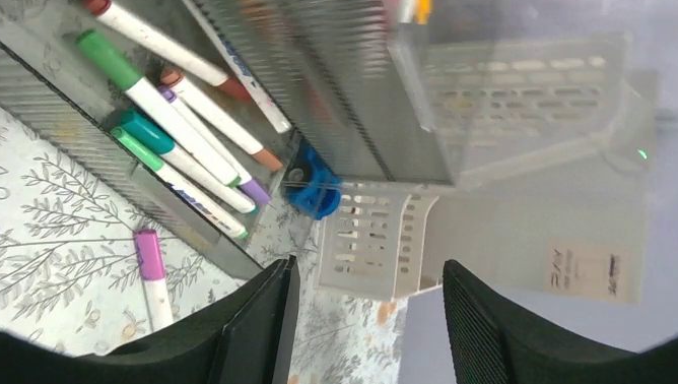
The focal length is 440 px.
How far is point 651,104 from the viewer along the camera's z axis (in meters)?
0.407

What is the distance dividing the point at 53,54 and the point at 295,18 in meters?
0.121

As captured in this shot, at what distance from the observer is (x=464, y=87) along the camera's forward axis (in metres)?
0.385

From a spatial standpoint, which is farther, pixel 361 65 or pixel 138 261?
pixel 138 261

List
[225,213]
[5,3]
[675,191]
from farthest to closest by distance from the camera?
1. [675,191]
2. [225,213]
3. [5,3]

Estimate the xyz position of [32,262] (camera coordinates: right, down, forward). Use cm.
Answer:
(-15.0, 3.5, 22.4)

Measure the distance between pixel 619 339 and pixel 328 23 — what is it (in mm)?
698

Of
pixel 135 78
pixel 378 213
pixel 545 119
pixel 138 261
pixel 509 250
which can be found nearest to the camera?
pixel 135 78

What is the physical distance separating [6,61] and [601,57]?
0.403 m

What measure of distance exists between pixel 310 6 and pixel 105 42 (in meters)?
0.105

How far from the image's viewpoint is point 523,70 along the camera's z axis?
38.9 centimetres

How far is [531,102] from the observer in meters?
0.386

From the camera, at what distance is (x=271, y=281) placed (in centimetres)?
11.9

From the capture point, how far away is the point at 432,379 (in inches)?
30.14

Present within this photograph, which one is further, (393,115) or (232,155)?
(232,155)

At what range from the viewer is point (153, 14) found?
0.888 ft

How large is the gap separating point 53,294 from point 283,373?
169 mm

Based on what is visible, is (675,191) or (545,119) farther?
(675,191)

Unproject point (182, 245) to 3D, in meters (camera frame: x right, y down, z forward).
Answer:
(-0.106, 0.037, 0.306)

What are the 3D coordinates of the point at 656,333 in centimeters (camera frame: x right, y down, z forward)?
(49.2, 21.9, 62.5)

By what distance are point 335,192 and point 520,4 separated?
9.36 inches

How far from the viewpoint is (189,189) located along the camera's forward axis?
283 millimetres

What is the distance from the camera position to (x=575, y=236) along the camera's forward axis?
43.7 centimetres
